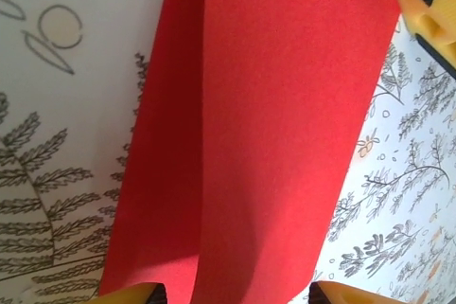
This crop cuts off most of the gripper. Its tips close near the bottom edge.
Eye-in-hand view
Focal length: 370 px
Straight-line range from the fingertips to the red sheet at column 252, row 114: 5 cm.
